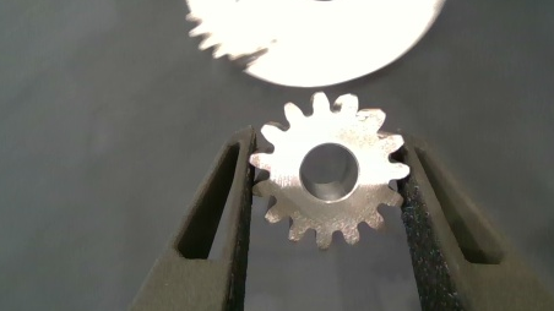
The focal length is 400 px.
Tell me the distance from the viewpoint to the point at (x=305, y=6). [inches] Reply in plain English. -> It's about 9 in away.
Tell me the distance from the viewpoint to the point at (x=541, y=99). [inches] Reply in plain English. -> It's about 9 in away.
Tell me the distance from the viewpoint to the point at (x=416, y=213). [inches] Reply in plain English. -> It's about 4 in away.
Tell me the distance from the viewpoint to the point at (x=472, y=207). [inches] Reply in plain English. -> It's about 3 in away.
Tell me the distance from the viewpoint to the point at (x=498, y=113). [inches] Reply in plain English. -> It's about 9 in away.
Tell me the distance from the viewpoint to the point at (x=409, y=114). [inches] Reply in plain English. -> It's about 9 in away.
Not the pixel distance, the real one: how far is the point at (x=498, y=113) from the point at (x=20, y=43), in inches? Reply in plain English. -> About 11 in, straight-line.
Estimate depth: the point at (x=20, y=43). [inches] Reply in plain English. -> That's 9 in.
